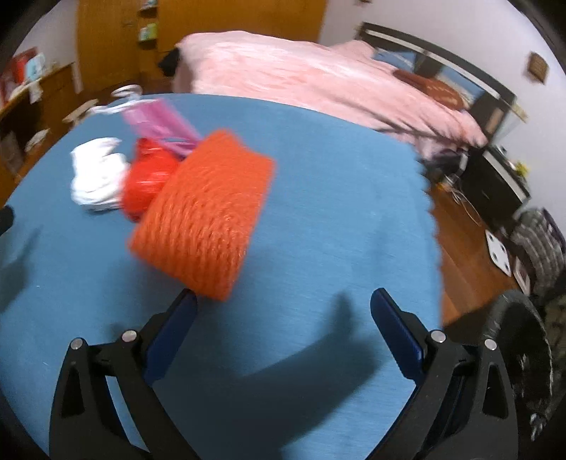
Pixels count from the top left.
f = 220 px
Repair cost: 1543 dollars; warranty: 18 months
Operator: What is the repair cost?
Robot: 1543 dollars
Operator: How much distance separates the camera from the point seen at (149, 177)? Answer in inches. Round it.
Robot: 5 inches.
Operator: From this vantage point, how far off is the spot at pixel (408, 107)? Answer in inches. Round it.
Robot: 23 inches.
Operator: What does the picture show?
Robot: Black gripper fingers reach over a blue surface holding a bunched orange cloth-like item and a few red, white and purple items, with a bed in the background.
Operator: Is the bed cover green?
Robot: No, the bed cover is pink.
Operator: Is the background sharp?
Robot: No, the background looks somewhat soft and blurry.
